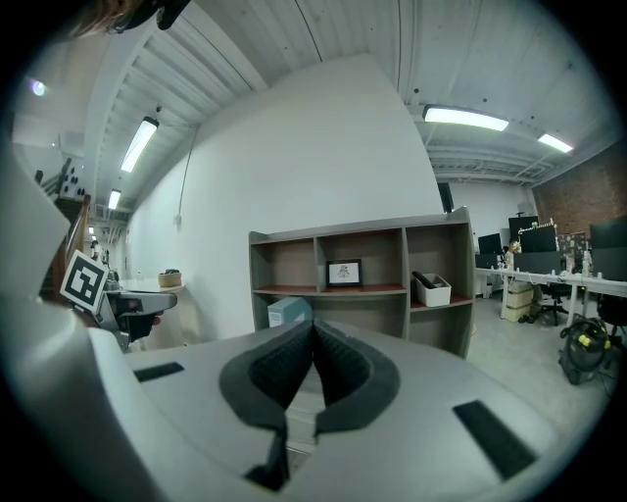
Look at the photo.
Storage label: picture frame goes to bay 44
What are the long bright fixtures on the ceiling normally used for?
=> Lighting the room
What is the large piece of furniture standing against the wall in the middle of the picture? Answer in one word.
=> Bookshelf
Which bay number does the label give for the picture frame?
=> The label says the picture frame goes to bay 44.
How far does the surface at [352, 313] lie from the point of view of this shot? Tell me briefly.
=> Close to 58.7 centimetres.
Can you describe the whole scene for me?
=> This is an indoor workspace with white walls, a pale ceiling with bright light fixtures, and a brick wall on the far right. A grey shelving unit holding a few items stands in the middle, with desks and monitors off to the right. Dark gripper fingers are in the foreground, and a black-and-white square marker is on the left.
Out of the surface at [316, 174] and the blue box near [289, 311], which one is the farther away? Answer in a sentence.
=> My answer is the surface at [316, 174].
